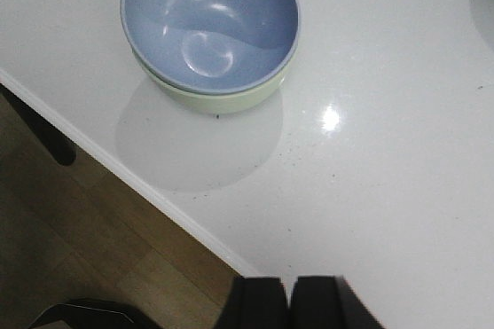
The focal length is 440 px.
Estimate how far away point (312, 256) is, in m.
0.341
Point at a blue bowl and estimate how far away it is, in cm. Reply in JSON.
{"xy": [209, 42], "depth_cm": 39.0}
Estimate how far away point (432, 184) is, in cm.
37.2
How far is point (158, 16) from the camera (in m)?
0.362
